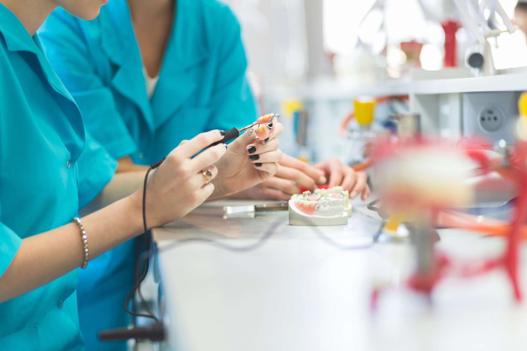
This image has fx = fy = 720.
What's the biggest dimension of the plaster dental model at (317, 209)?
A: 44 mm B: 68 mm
B
